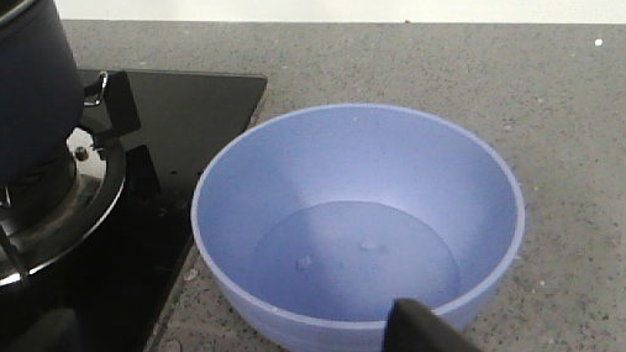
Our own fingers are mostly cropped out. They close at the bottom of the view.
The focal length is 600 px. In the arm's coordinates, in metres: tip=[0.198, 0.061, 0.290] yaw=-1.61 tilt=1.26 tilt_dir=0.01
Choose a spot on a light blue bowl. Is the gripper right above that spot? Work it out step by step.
Light blue bowl: pixel (361, 227)
Spot straight below the gripper: below the image
Gap right in the image ≈ 0.051 m
Gap up in the image ≈ 0.179 m
Image right, in the arm's axes = (cos(yaw), sin(yaw)) = (cos(-1.61), sin(-1.61)) = (-0.039, -0.999)
Image up, in the arm's axes = (-sin(yaw), cos(yaw)) = (0.999, -0.039)
Move = gap right · image right + gap up · image up = 0.051 · (-0.039, -0.999) + 0.179 · (0.999, -0.039) = (0.177, -0.058) m
Target = tip + move = (0.198, 0.061) + (0.177, -0.058) = (0.375, 0.003) m
Distance to move = √(0.177² + (-0.058)²) = 0.186 m
Lined up (within 0.02 m)? 0.186 ≥ 0.02, so no
